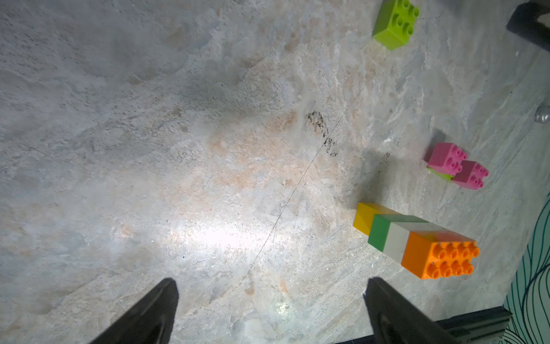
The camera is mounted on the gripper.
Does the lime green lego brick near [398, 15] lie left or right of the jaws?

Right

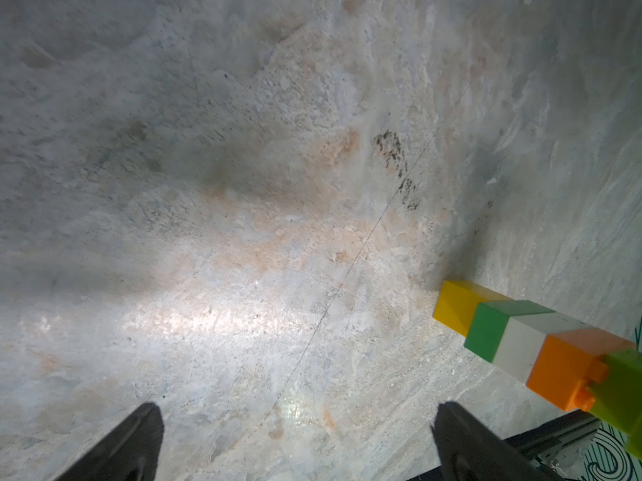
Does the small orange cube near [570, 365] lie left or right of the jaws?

Right

